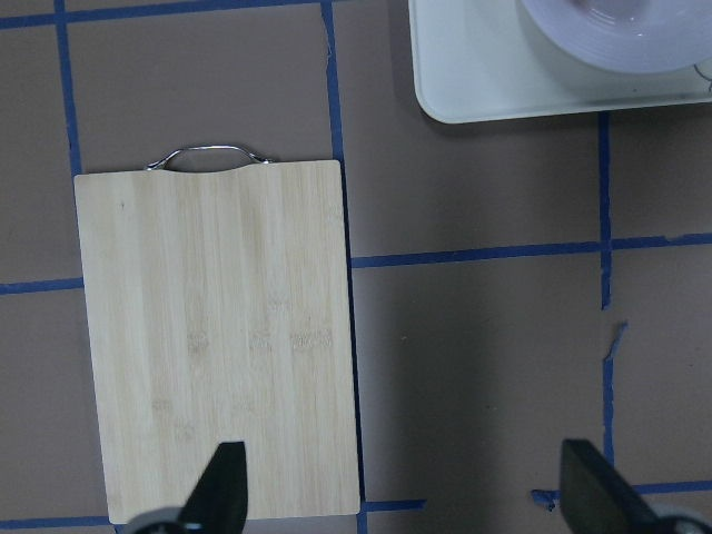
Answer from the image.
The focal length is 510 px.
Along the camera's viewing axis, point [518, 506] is 49.5 centimetres out.
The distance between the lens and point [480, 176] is 46.8 centimetres.
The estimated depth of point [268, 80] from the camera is 46.3 centimetres.
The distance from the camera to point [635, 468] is 48.8 centimetres.
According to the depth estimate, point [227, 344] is 47.4 centimetres from the camera.
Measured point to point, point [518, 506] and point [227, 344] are 31.9 centimetres apart.
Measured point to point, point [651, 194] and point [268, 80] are 36.1 centimetres apart.
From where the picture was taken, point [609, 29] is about 45.4 centimetres away.
